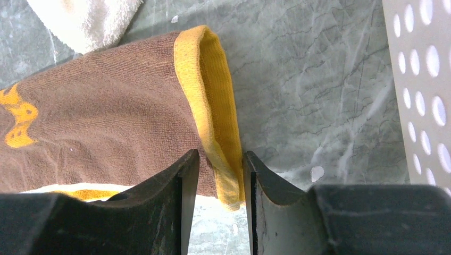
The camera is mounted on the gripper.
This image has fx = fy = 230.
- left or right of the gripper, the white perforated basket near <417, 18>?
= right
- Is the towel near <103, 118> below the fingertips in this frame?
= no
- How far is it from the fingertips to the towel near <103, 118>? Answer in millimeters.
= 98
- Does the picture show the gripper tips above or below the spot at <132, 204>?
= above
